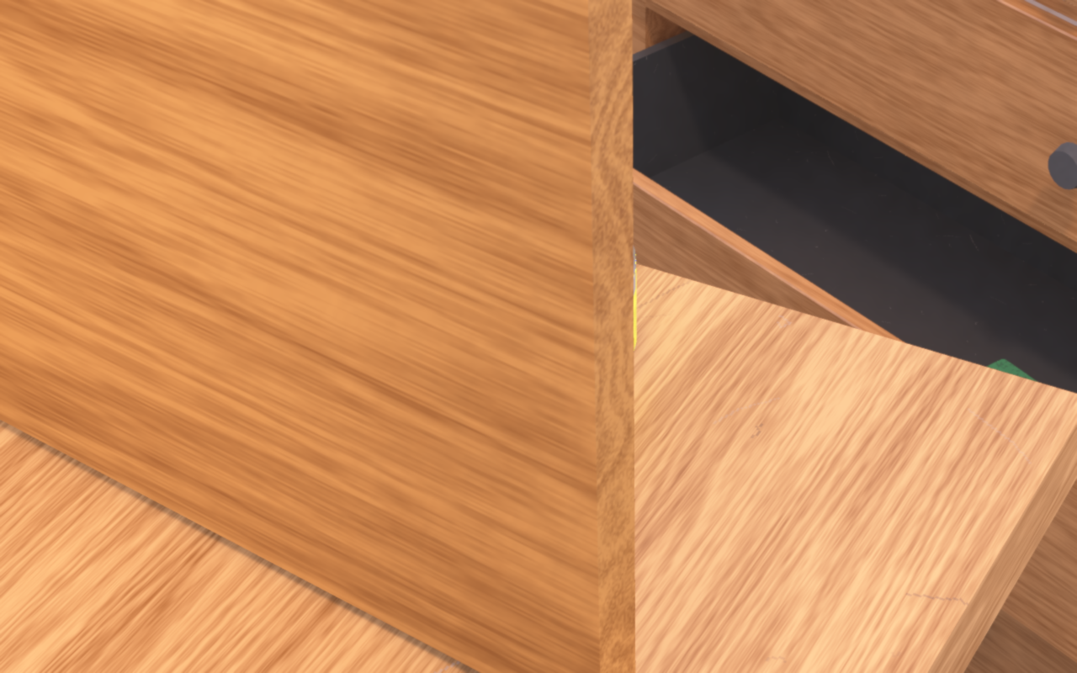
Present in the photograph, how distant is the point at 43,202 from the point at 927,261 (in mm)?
1165

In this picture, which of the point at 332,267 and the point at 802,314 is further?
the point at 802,314

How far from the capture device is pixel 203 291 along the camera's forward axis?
22.35 inches

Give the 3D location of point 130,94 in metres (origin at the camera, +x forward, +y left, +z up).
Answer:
(0.546, 0.093, 0.055)

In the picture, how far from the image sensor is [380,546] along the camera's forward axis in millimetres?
576

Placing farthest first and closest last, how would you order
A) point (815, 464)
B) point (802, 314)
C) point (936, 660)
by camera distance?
point (802, 314), point (815, 464), point (936, 660)

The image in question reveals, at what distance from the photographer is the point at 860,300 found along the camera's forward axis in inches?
65.01

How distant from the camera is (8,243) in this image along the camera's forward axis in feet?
2.004

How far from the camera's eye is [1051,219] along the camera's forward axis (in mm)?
1449

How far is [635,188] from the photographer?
5.053 ft

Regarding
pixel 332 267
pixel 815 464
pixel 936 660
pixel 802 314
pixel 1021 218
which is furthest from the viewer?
pixel 1021 218

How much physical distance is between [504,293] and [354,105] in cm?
5.0

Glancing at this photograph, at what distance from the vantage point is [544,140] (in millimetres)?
468

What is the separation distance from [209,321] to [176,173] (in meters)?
0.041

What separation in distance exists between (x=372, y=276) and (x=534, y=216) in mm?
57

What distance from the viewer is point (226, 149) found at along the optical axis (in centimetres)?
53.4

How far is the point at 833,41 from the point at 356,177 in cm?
107.3

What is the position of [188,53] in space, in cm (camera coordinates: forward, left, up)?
(52.5, 7.7, 6.2)

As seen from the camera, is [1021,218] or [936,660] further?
[1021,218]

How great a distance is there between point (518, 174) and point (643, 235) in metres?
1.079

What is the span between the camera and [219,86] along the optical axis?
0.524 m

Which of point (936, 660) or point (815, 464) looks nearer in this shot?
point (936, 660)

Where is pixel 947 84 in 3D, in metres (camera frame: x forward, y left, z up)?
(1.476, -0.251, 0.155)
